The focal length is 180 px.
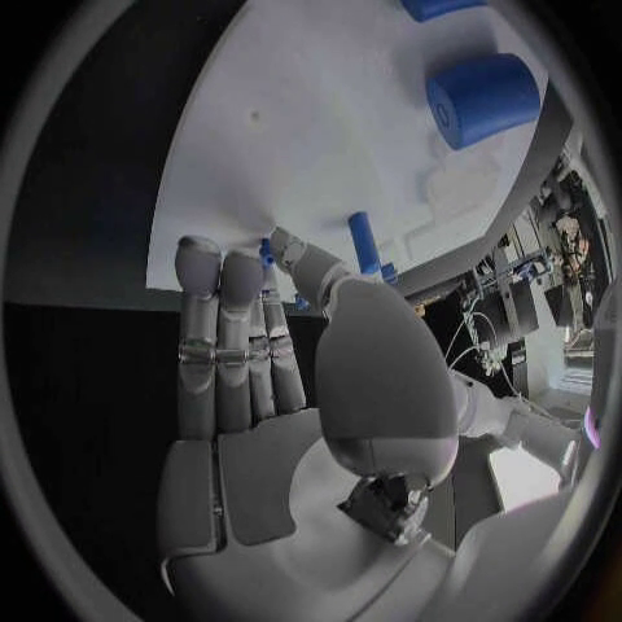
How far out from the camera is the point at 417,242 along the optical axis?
206 millimetres

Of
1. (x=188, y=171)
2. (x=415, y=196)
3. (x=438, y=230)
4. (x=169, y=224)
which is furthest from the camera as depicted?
(x=438, y=230)

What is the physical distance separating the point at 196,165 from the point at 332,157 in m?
0.078

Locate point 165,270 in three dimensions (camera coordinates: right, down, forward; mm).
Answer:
(-132, -30, 131)

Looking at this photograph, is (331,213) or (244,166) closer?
(244,166)

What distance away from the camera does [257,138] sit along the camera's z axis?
6.9cm

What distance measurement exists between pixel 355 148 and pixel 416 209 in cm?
9.9

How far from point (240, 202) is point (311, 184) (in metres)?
0.048

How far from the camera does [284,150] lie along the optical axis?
0.079 m

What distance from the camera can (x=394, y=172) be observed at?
103 mm

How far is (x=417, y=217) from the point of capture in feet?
0.503

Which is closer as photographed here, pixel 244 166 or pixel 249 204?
pixel 244 166

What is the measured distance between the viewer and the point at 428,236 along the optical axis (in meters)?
0.191

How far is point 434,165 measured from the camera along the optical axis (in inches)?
3.71

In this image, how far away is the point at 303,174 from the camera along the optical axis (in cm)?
9.5

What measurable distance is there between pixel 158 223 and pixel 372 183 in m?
0.153

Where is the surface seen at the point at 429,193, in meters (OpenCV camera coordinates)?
(0.113, -0.085, 0.122)

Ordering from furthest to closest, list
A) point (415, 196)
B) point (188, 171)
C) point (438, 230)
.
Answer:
1. point (438, 230)
2. point (415, 196)
3. point (188, 171)

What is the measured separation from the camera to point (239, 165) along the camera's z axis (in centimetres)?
7.8

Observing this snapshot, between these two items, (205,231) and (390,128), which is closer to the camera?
(390,128)

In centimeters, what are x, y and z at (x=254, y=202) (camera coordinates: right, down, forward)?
(-3.4, -5.7, 10.4)

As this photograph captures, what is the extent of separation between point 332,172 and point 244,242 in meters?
0.083
